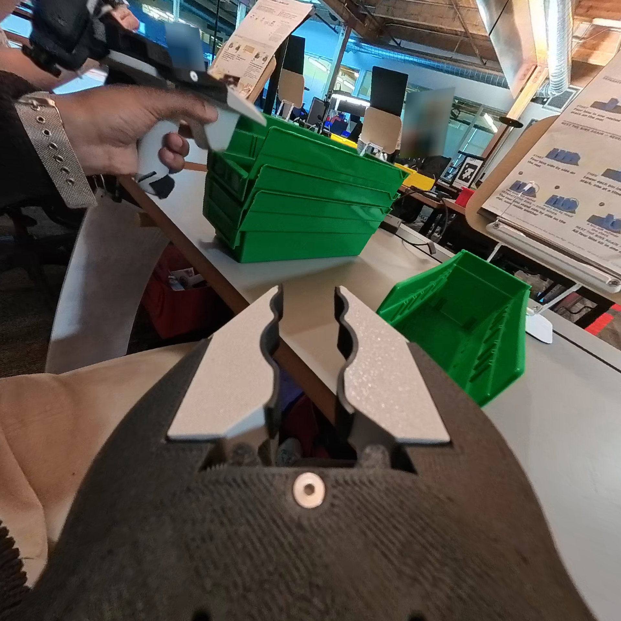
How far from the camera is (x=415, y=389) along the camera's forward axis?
75 mm

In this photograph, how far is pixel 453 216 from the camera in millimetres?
1929

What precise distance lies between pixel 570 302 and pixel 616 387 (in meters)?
4.007

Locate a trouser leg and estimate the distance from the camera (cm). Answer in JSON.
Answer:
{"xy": [50, 420], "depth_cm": 22.8}

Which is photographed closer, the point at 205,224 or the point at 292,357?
the point at 292,357

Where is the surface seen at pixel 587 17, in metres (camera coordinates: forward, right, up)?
(3.499, 3.721, 3.938)

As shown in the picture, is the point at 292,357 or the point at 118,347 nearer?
the point at 292,357

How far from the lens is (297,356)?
0.257m

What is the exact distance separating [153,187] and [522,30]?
616.8cm

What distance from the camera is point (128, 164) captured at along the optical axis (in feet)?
0.820

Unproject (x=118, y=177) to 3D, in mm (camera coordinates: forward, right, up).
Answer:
(483, -356, 246)

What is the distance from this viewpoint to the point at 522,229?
47.6 cm

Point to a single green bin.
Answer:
[470, 336]

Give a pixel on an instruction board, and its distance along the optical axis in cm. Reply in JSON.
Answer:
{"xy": [554, 188], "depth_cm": 46.0}

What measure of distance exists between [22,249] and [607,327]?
5.791 meters

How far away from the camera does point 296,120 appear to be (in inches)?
112.10

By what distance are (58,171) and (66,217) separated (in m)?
0.907

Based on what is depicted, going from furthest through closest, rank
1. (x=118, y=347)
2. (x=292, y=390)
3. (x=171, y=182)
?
(x=118, y=347) > (x=292, y=390) > (x=171, y=182)

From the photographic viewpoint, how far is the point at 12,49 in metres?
0.308

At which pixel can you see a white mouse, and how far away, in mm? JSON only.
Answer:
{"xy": [537, 329], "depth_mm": 532}

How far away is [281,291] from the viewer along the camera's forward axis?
0.431 feet
